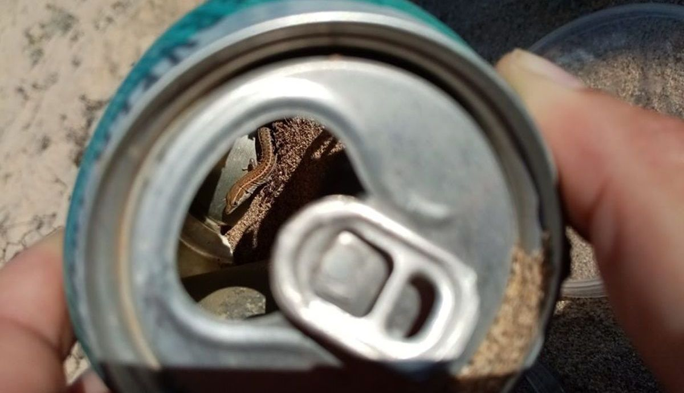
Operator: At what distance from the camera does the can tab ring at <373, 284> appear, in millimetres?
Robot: 128 mm.
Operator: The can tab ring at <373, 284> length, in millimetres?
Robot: 24 mm.
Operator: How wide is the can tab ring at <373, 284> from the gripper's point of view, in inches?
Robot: 0.6 in.
